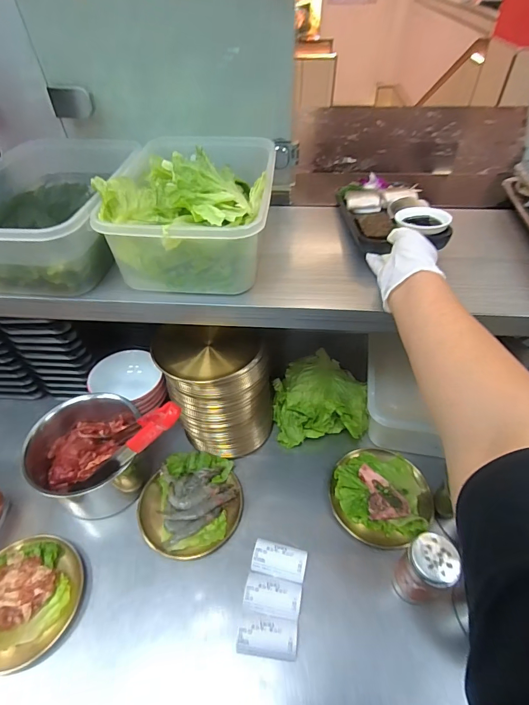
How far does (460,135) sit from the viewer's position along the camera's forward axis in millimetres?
967

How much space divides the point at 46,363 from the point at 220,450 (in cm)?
36.4

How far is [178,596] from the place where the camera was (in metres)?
0.56

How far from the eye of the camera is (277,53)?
59.3 cm

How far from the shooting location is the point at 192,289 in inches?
20.79

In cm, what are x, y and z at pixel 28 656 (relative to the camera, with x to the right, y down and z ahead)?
(-31.5, 40.7, 51.5)

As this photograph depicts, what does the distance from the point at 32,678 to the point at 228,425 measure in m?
0.42

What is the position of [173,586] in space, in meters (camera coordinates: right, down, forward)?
(-0.133, 0.344, 0.567)

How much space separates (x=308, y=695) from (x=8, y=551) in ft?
1.57

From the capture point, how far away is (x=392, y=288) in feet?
1.44

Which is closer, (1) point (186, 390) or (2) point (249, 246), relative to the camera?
(2) point (249, 246)

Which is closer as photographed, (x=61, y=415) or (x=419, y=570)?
(x=419, y=570)

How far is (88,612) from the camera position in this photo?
1.794ft

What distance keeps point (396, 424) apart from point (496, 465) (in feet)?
1.24

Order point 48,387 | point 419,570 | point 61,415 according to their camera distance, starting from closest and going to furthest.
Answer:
1. point 419,570
2. point 61,415
3. point 48,387

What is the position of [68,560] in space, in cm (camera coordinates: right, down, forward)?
(-29.9, 31.8, 58.8)

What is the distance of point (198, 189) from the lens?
20.95 inches

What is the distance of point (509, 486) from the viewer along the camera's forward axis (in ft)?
0.82

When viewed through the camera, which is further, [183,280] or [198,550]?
[198,550]

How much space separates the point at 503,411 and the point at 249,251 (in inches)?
13.53

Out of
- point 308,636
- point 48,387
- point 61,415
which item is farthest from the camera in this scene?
point 48,387

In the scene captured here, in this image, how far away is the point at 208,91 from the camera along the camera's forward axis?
64.6 centimetres

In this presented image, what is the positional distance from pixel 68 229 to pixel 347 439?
562 millimetres
